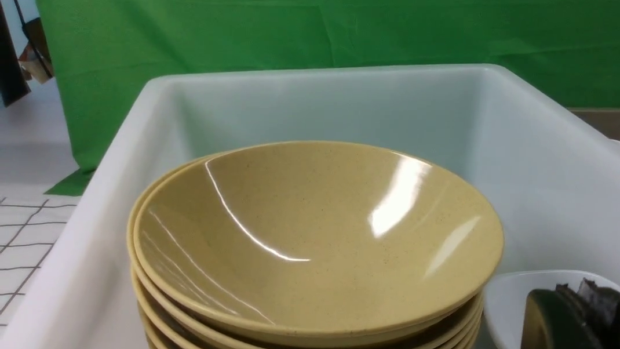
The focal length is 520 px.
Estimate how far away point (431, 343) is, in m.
0.267
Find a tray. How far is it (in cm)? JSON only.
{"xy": [598, 218], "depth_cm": 41.7}
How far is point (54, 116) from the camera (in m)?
0.838
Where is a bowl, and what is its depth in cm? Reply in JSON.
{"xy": [320, 242], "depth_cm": 40.7}
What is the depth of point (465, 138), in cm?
61.9
